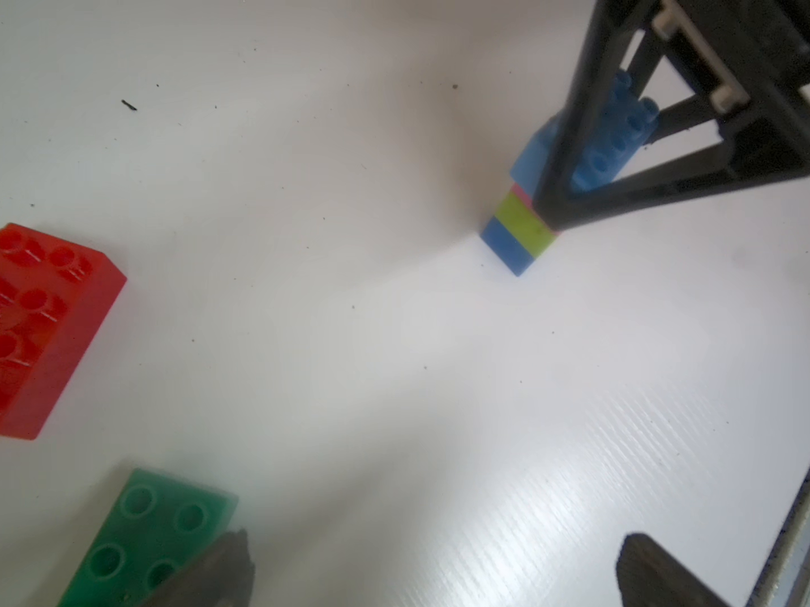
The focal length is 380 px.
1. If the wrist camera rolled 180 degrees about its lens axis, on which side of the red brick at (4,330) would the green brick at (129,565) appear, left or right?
left
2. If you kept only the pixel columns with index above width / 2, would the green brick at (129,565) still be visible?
no
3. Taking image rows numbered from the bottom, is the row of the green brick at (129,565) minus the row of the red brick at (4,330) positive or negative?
negative
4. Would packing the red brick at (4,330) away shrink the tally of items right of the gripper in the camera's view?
no
